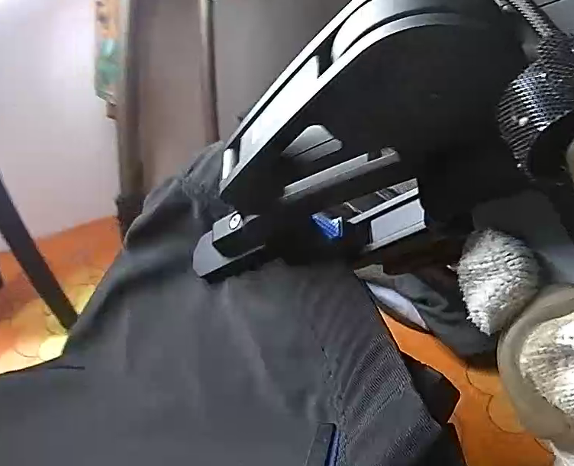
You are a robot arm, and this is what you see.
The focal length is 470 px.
At which pixel can you see an orange flowered cloth, and how far away, in centimeters? Answer "can't see it" if you can't see it.
Answer:
517,451, 20 cm
